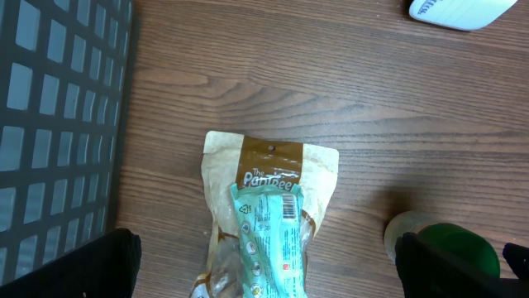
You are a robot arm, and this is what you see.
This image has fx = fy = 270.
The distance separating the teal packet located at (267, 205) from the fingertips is 17.2cm.
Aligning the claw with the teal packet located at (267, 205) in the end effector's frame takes 0.2cm right and 9.5cm down.
